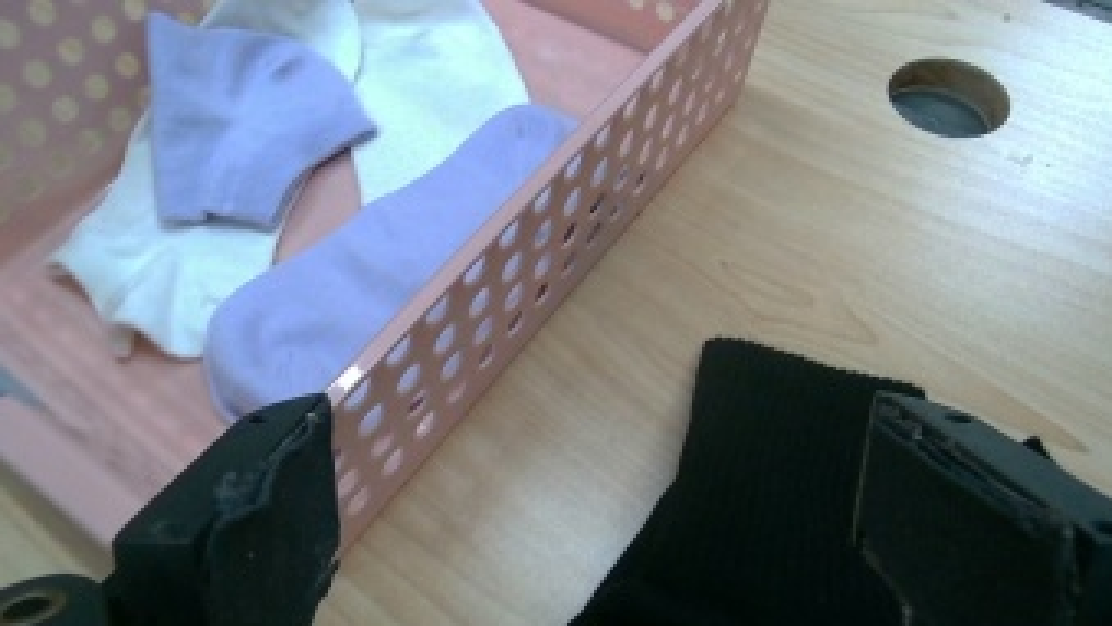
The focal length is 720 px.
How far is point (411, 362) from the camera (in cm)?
18.7
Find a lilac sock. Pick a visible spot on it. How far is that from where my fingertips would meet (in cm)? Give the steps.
Where the fingertips would meet: at (593, 434), depth: about 11.2 cm
Lilac sock: at (254, 106), depth: about 29.4 cm
Forward = object depth - fingertip depth = 29.4 - 11.2 = 18.2 cm
Right of the fingertips: about -12.6 cm
Down from the fingertips: about -12.5 cm
Straight-line distance = sqrt(forward^2 + right^2 + down^2) = sqrt(18.2^2 + (-12.6)^2 + (-12.5)^2) = 25.4 cm
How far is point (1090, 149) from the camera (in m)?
0.287
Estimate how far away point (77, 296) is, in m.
0.274
